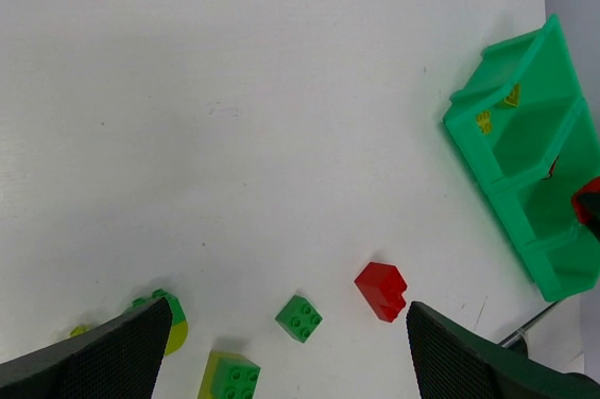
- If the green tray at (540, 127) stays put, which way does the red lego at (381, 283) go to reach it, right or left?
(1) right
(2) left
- 1
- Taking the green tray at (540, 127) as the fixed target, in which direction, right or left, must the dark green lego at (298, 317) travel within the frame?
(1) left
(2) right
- 2
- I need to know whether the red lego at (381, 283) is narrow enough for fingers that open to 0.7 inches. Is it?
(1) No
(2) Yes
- 1
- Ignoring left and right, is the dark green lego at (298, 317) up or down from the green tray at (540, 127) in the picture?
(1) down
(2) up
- 1
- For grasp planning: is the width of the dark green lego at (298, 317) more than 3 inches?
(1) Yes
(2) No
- 2
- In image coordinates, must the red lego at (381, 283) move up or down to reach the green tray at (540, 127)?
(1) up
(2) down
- 1
